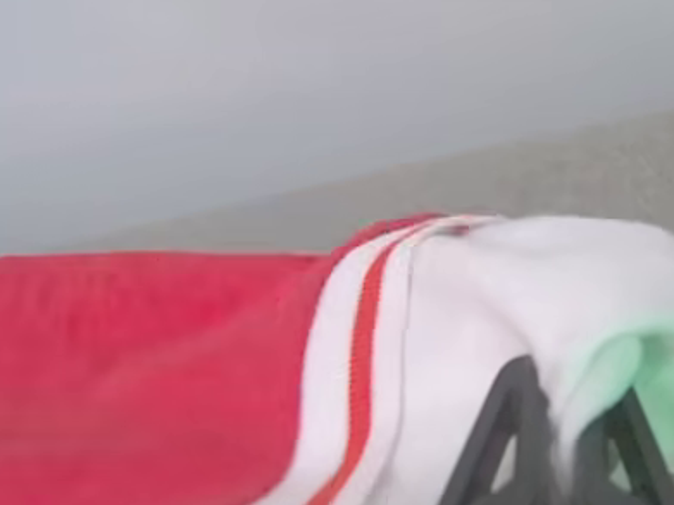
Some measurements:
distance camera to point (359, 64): 55.4 cm
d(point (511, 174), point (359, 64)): 21.7 cm
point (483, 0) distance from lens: 50.3 cm
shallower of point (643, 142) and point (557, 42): point (643, 142)
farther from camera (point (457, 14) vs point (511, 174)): point (457, 14)
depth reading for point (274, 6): 52.7 cm
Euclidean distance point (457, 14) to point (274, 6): 10.8 cm
